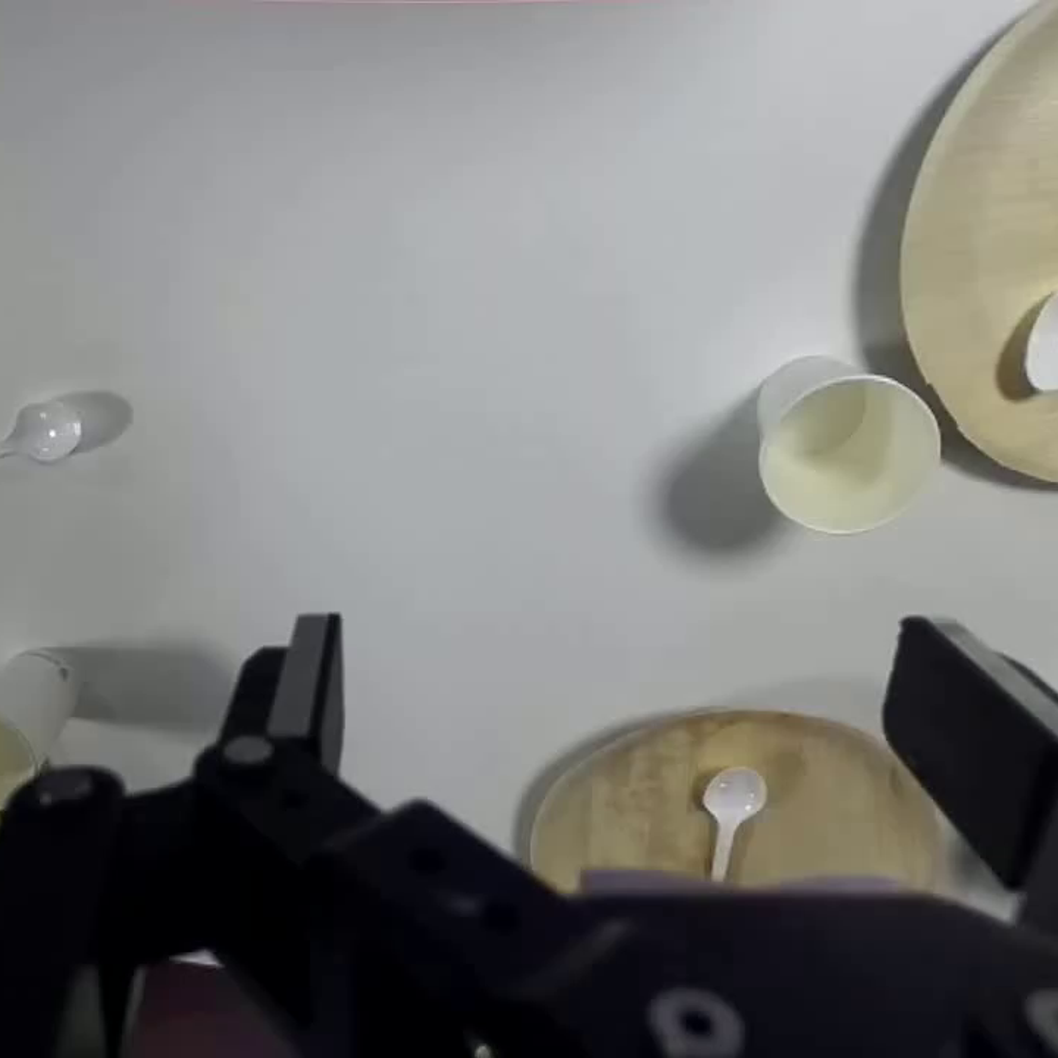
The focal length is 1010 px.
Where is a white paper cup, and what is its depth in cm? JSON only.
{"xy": [848, 428], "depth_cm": 54.4}
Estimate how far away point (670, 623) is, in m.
0.611
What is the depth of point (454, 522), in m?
0.605
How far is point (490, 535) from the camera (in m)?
0.605
